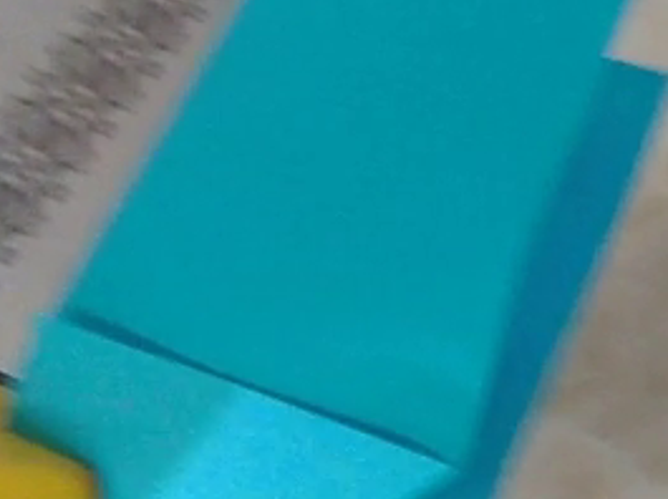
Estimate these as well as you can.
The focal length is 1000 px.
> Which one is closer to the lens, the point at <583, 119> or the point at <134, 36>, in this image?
the point at <583, 119>
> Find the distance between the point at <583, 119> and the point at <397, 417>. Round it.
6 cm
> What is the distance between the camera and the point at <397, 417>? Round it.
15 cm
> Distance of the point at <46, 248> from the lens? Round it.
79 cm
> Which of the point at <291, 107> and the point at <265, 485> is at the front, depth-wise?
the point at <265, 485>
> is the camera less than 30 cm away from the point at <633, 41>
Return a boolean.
false
